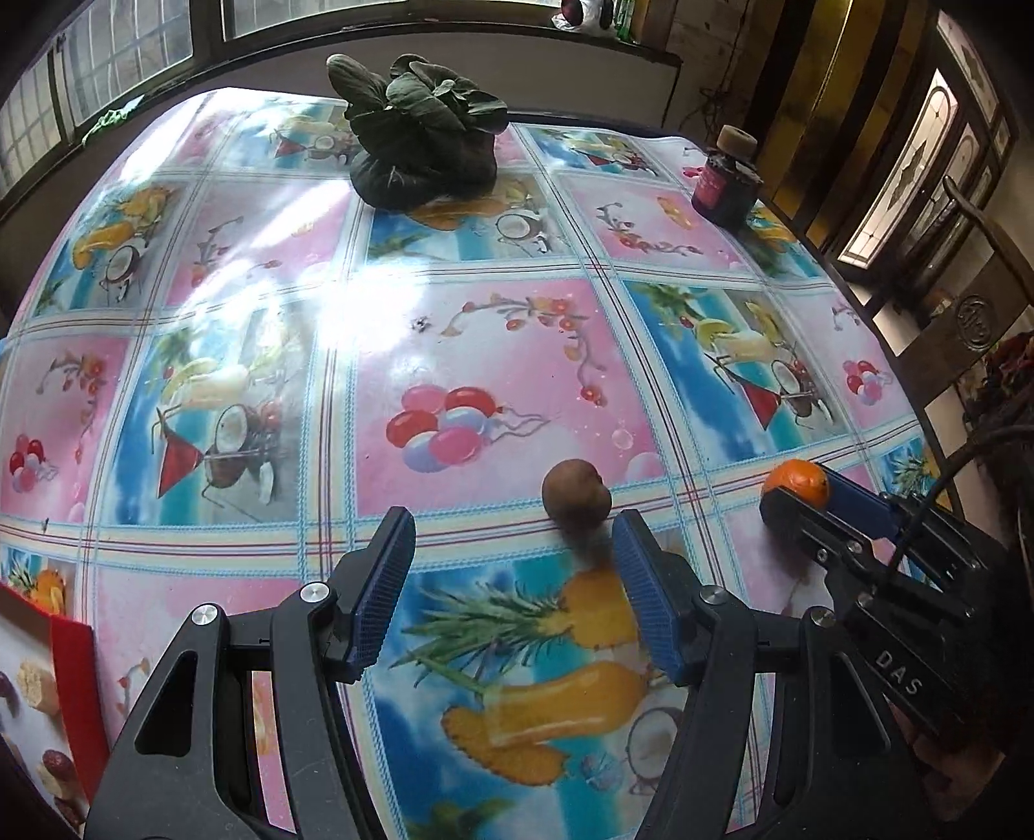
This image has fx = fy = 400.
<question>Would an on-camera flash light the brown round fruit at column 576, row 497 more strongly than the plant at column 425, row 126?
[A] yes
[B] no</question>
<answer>A</answer>
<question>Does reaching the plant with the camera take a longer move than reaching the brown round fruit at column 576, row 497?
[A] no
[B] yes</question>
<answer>B</answer>
